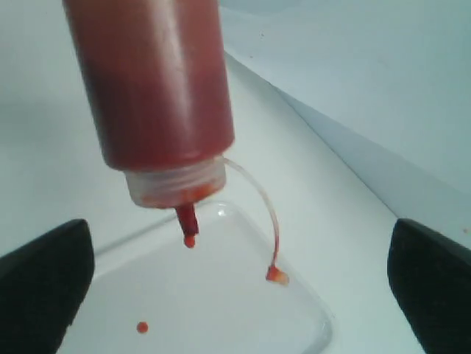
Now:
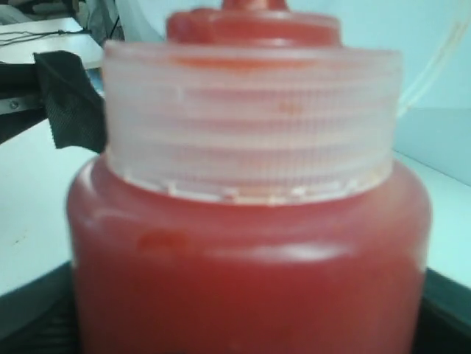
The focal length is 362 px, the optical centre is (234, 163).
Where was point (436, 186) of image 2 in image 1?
[379, 219]
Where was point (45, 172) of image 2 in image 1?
out of view
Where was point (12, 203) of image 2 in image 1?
out of view
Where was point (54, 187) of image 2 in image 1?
out of view
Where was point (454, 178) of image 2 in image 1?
[397, 213]
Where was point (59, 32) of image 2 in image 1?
out of view
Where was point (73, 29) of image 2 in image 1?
out of view
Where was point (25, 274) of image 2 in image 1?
out of view
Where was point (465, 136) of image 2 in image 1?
[426, 182]
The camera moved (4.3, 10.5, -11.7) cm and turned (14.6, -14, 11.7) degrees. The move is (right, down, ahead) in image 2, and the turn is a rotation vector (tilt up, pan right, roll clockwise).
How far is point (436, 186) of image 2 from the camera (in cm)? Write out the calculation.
Same point in image 1: (379, 219)
Lens distortion: small
Without the rotation = (379, 219) rotated by (-14.6, 14, -11.7) degrees = (533, 287)
Shift in y = 287 − 186 = 101 px
Pixels from centre = 287 − 163 = 124 px
Depth = (focal length × move down − pixels from centre × move ahead) / shift = (362 × 10.5 − 124 × (-11.7)) / 101 = (3801 − (-1450.8)) / 101 = 5251.8 / 101 = 52.0 cm
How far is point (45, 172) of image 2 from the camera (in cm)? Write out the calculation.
Same point in image 1: out of view, so can't triangulate
Depth by eye ≈ 61.6 cm
